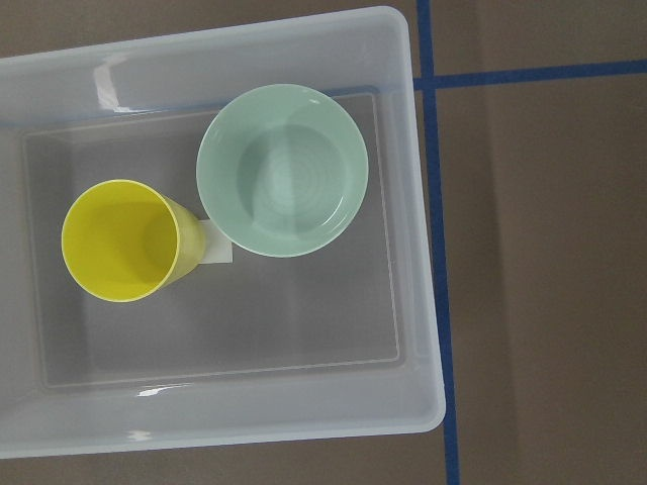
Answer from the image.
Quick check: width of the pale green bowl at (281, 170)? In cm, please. 12.0 centimetres.
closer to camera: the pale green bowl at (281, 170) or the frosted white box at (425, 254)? The frosted white box.
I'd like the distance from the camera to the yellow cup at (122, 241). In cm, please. 34.9 centimetres.
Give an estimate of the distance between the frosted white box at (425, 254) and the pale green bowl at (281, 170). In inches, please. 5.8 inches.
